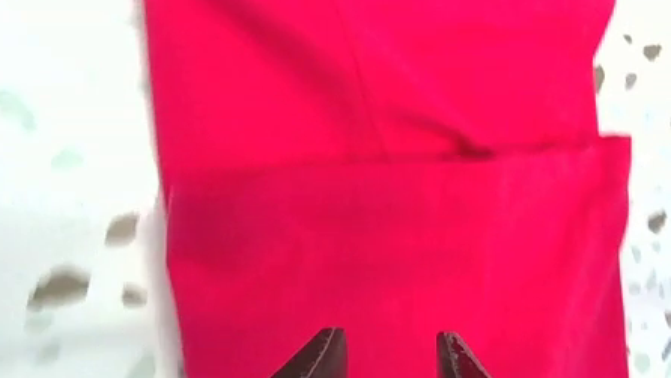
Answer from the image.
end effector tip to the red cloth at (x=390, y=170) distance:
0.13 meters
